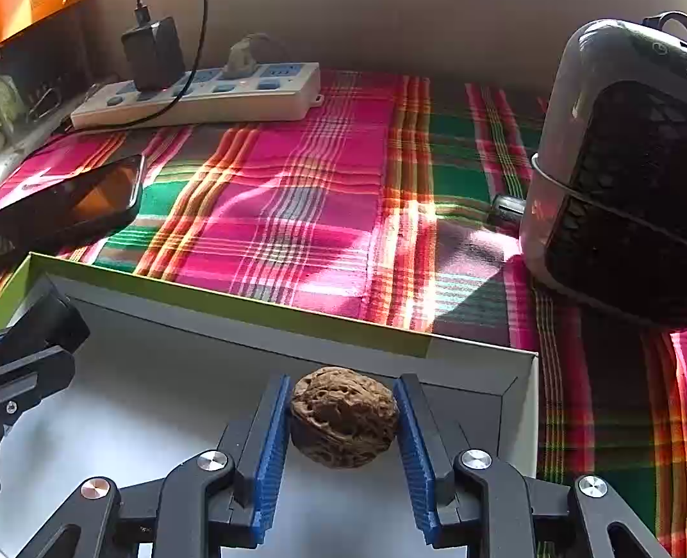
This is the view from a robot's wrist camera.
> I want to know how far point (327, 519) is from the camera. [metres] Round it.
0.12 metres
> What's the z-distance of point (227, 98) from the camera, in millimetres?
284 millimetres
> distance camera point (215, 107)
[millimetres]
292 millimetres
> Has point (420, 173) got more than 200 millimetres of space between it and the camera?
yes
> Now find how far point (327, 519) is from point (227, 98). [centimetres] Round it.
30 centimetres
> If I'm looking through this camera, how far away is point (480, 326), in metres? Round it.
0.17 metres
